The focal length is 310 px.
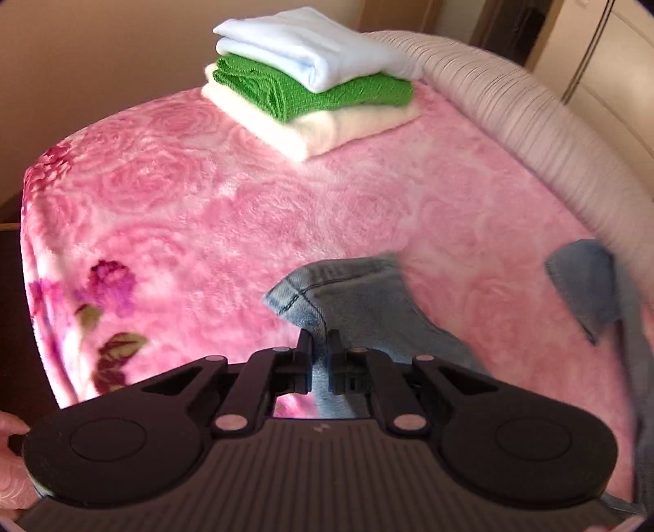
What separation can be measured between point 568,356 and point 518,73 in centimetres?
68.3

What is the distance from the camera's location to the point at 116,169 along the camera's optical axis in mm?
266

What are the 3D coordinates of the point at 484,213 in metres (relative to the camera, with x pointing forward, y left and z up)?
(0.377, -0.221, 0.075)

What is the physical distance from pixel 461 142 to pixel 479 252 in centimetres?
25.7

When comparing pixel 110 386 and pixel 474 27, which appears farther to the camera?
pixel 474 27

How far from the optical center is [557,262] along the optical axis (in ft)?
1.186

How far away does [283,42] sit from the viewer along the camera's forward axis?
26.0 centimetres

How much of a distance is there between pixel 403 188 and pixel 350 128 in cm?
9.8

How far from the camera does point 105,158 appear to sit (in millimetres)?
270

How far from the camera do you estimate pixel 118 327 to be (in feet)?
0.619

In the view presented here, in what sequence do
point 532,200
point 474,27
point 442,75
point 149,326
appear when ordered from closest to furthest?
point 149,326 → point 532,200 → point 442,75 → point 474,27

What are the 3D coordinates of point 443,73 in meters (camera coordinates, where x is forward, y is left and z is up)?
(0.524, -0.256, 0.414)

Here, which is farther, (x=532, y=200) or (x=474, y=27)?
(x=474, y=27)

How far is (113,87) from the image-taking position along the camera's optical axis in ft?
2.354

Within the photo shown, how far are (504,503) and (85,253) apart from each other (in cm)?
30.1

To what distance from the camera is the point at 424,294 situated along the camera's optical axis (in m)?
0.276

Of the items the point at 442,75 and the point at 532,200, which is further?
the point at 442,75

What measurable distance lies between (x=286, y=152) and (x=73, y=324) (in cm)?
27.8

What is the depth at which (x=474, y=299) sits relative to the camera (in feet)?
0.946

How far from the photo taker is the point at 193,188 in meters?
0.277

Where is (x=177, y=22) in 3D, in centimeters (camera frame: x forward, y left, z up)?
(69.6, 49.1, 82.2)

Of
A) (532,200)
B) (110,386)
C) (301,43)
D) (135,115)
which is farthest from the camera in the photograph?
(532,200)

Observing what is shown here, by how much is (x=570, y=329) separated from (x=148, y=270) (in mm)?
466
